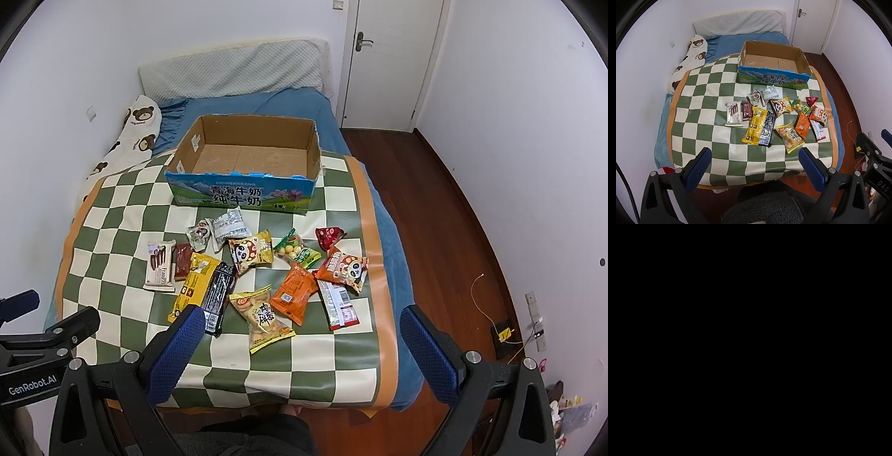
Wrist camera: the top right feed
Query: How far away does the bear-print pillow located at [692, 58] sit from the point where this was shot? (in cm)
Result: 103.5 cm.
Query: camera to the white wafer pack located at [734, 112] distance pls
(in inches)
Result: 17.8 in.
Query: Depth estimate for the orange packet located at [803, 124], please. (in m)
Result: 0.429 m.
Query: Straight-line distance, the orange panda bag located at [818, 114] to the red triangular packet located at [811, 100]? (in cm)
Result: 8.2 cm.
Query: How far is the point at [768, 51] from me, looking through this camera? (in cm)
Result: 51.0 cm.
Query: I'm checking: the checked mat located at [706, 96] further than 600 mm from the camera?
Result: No.
